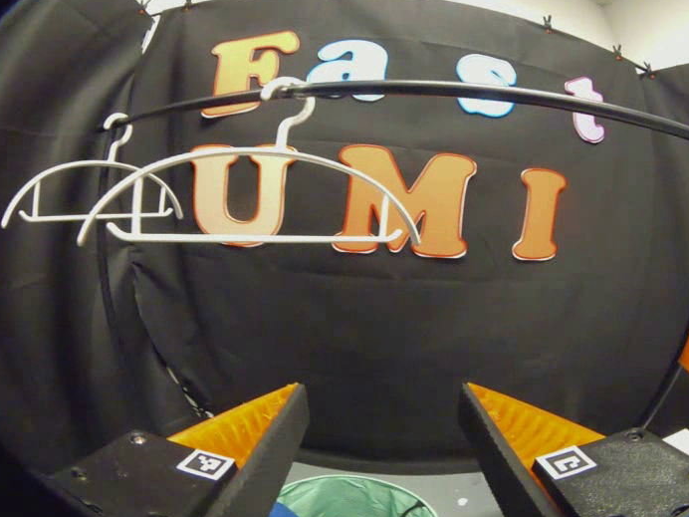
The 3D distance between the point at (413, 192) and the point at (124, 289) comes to 36.8 in.
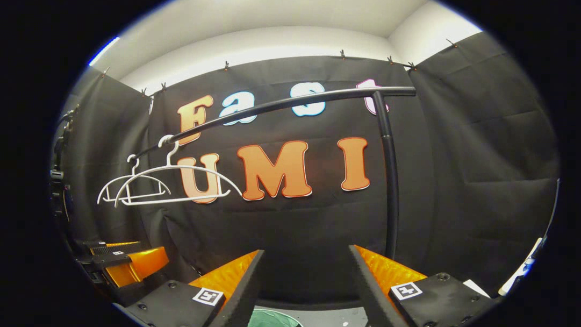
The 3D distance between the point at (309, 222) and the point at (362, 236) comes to 13.2 in.
